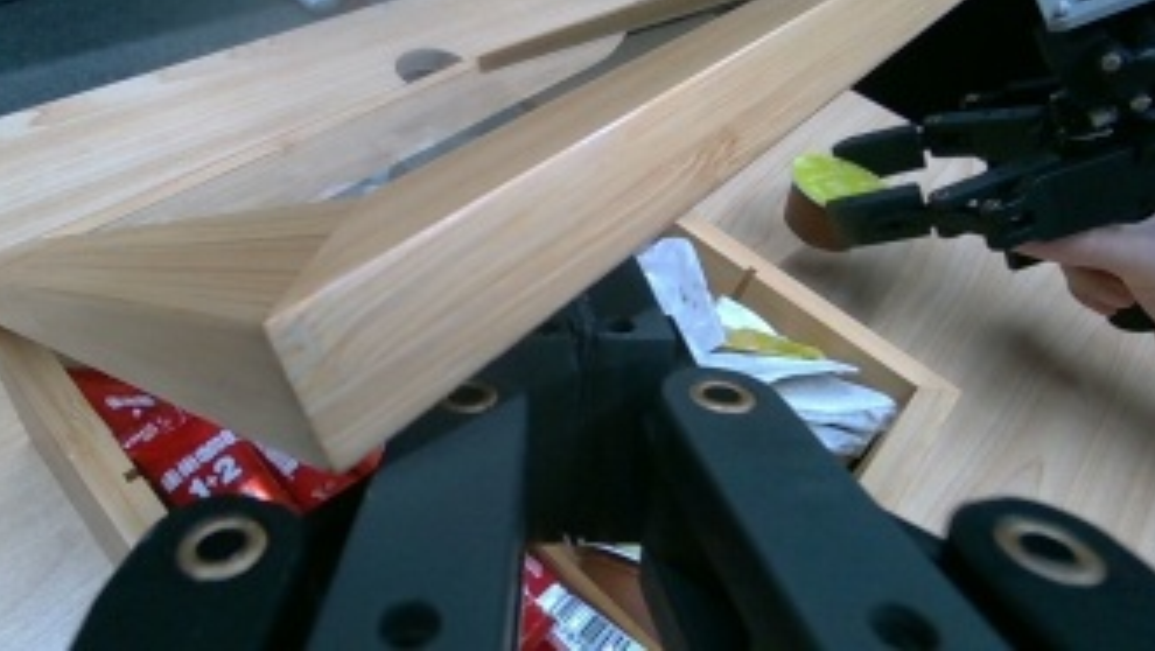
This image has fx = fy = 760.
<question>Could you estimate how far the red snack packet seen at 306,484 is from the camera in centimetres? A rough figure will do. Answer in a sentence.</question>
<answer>Seen from the camera, the red snack packet seen at 306,484 lies at a depth of 20 cm.</answer>
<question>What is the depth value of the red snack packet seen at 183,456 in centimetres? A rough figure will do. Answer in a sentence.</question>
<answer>Seen from the camera, the red snack packet seen at 183,456 lies at a depth of 20 cm.</answer>
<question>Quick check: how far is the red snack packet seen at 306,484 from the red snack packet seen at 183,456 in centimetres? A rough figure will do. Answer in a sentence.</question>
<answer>Measured in 3D, the distance from the red snack packet seen at 306,484 to the red snack packet seen at 183,456 is 3 cm.</answer>
